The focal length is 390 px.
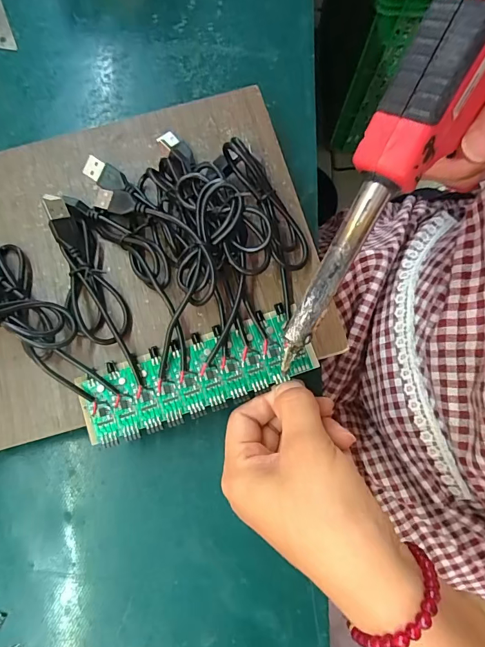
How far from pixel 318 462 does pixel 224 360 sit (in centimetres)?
8.5

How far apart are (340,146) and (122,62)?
94.1 cm

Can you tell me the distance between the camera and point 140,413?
0.224m

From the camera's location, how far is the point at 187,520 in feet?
0.768

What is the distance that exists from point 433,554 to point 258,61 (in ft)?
1.454

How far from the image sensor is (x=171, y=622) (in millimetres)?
216

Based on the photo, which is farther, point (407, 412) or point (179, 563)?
point (407, 412)

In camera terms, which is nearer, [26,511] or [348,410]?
[26,511]

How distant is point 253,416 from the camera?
224 mm

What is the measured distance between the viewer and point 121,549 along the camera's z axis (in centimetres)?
22.8

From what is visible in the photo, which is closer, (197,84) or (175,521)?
(175,521)

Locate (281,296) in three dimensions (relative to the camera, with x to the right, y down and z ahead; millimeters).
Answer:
(24, -15, 249)

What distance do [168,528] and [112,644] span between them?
0.073 metres

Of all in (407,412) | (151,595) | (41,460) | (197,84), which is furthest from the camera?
(197,84)

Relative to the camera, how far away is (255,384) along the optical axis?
23.1 centimetres

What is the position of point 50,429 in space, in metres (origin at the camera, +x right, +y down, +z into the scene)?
(-0.115, 0.065, 0.222)

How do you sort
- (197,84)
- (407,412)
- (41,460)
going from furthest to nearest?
(197,84)
(407,412)
(41,460)

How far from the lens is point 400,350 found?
1.042 feet

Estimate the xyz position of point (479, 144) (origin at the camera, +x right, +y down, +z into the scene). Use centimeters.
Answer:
(11.7, -8.6, 21.0)

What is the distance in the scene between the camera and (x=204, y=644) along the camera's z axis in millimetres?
212

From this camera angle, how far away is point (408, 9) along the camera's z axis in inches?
33.22

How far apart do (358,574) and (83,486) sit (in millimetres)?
176

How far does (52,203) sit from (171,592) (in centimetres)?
24.9
